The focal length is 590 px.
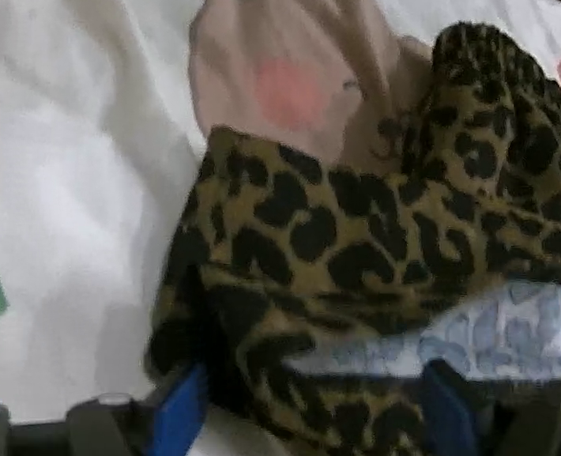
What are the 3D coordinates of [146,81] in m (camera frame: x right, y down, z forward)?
(-0.055, -0.059, 0.229)

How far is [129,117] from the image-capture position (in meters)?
0.23

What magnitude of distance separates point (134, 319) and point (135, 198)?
47mm

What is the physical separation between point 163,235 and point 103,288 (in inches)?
1.23

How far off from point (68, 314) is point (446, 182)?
15.2 centimetres

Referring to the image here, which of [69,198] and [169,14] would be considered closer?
[69,198]

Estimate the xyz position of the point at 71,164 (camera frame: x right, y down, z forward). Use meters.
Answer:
(-0.078, -0.024, 0.208)

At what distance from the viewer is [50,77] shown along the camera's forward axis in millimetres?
217

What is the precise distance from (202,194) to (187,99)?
0.179 ft

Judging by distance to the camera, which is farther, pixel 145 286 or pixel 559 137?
pixel 559 137

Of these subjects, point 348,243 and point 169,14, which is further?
point 169,14

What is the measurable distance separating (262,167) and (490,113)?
113 mm

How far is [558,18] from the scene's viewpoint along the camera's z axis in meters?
0.43

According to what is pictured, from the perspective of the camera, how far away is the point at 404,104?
0.28 meters

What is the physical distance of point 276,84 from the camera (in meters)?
0.26

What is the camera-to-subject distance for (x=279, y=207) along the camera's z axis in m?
0.20

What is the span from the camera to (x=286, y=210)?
0.665ft

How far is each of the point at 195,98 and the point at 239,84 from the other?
0.02m

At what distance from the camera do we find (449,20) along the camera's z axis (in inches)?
14.14

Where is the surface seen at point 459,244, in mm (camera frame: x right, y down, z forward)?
(69, 6, 218)

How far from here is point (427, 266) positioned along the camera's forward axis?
0.694 feet
